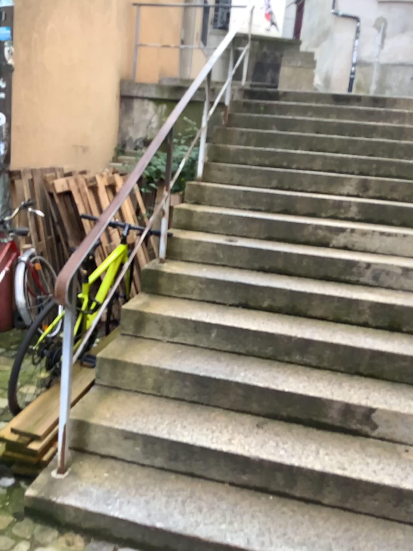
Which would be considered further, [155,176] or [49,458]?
[155,176]

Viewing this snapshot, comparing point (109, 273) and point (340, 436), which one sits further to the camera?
point (109, 273)

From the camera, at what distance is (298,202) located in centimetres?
362

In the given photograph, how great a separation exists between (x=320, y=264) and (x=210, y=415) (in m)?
1.31

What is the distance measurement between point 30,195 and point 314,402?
2635 millimetres

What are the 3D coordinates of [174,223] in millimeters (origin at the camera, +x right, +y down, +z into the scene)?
(-239, -347, 3422)

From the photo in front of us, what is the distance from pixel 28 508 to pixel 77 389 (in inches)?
24.1

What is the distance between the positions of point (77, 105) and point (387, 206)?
301 centimetres

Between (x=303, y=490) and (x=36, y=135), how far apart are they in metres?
3.26

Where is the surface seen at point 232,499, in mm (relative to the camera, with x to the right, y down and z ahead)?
(112, 965, 1889)

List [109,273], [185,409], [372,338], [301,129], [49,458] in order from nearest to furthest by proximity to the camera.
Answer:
[49,458]
[185,409]
[372,338]
[109,273]
[301,129]

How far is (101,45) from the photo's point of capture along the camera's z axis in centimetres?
478

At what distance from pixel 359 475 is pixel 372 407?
0.38 m

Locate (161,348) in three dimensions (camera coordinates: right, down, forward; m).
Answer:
(-0.25, 0.44, 2.52)

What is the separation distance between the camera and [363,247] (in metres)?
3.12

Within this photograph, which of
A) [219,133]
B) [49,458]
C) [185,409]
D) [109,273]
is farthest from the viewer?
[219,133]

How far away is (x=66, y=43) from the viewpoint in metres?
4.00

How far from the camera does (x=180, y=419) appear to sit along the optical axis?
2.15 metres

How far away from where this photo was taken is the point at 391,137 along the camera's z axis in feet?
13.9

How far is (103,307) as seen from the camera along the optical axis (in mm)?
2523

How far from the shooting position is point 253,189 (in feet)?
12.1

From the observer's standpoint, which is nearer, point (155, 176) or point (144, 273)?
point (144, 273)

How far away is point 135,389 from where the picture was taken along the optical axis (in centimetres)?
232
